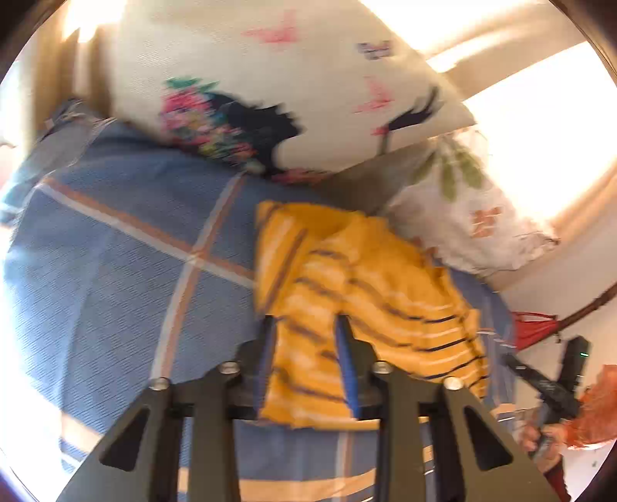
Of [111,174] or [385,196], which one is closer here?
[111,174]

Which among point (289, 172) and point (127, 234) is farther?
point (289, 172)

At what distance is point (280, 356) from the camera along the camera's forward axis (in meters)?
0.18

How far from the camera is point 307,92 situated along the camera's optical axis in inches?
5.94

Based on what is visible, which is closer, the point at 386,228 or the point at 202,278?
the point at 202,278

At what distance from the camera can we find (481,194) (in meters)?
0.27

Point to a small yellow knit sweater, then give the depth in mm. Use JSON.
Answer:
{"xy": [358, 293], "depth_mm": 245}

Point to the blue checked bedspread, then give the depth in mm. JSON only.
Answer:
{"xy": [115, 270], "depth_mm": 151}

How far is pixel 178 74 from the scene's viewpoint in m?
0.12

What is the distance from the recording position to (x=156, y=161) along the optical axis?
0.653 feet

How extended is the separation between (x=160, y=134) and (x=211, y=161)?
0.07m

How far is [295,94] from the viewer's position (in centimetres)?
15.2

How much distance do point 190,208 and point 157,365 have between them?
148 millimetres

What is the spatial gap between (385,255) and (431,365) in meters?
0.16

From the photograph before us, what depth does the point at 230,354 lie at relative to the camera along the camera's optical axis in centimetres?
17.7

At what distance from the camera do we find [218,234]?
0.716 ft

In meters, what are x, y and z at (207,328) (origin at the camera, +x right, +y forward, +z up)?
(-0.081, 0.176, -0.056)

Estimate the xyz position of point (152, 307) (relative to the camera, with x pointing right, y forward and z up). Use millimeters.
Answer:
(-123, 157, -38)

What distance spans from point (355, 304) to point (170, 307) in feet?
0.57
